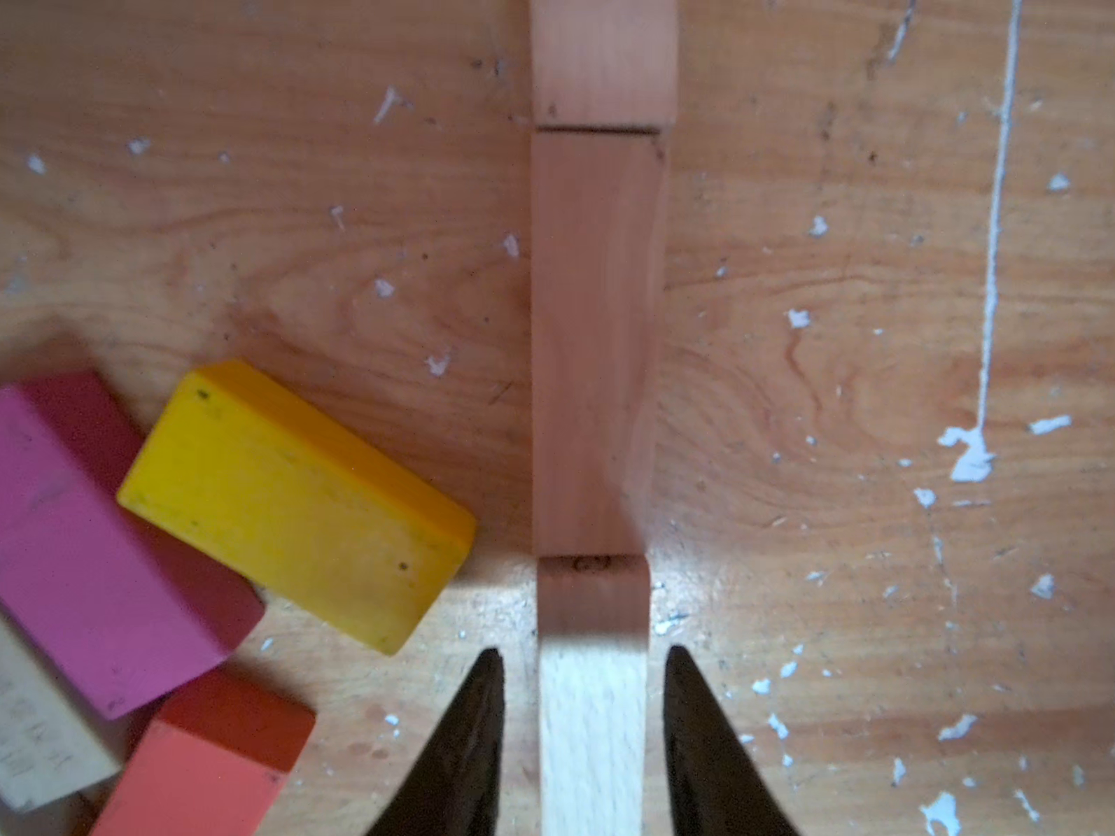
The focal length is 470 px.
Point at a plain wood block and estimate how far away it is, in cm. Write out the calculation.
Position in the image: (600, 176)
Endpoints: (532, 344), (656, 344)
Size in the image = 656 − 532 = 124 px
True size ≈ 2.4 cm
Distance = focal length × true size ÷ size in the image = 470 × 2.4 ÷ 124 = 9.1 cm
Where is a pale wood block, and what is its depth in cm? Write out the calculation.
Position in the image: (605, 45)
Endpoints: (532, 64), (677, 64)
Size in the image = 677 − 532 = 145 px
True size ≈ 2.4 cm
Distance = focal length × true size ÷ size in the image = 470 × 2.4 ÷ 145 = 7.8 cm
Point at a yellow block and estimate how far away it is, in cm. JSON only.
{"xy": [250, 476], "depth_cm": 8.8}
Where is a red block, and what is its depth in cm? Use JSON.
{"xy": [208, 767], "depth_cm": 10.0}
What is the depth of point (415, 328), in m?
0.098
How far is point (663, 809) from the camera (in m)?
0.130
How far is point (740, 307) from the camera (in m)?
0.102
